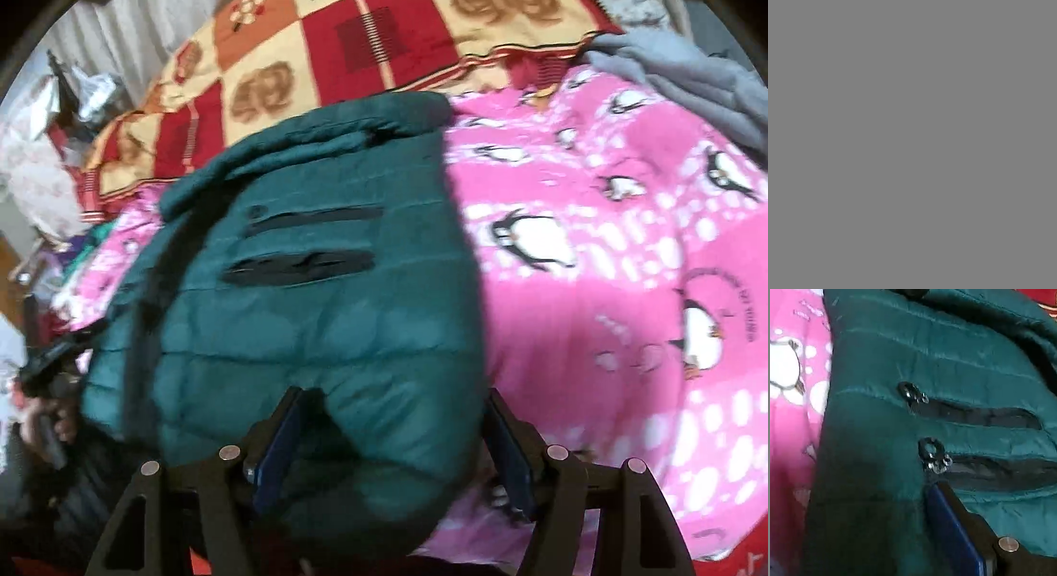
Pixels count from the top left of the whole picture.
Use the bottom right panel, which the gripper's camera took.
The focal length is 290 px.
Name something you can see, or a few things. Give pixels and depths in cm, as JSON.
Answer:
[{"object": "dark green quilted puffer jacket", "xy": [958, 398], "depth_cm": 17.8}]

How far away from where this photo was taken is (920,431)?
147 millimetres

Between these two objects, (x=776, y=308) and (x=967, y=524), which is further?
(x=776, y=308)

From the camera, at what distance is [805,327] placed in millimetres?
187

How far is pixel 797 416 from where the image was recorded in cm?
13.8

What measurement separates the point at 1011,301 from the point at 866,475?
244 millimetres

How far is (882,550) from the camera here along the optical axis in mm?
98

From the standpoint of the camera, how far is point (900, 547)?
0.332 ft

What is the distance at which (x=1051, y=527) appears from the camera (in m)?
0.156

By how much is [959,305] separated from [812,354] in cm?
14.2

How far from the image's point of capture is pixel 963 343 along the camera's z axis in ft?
0.728

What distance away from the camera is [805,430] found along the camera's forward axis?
13.6 centimetres

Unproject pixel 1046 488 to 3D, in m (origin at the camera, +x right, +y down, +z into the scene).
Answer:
(0.087, 0.035, 0.169)

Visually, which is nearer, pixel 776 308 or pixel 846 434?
pixel 846 434

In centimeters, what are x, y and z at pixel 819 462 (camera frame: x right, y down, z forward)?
(-3.9, 1.3, 11.6)

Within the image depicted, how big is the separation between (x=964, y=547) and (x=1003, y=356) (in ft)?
0.643

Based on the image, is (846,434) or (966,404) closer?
(846,434)

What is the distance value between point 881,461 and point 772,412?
2.42 inches
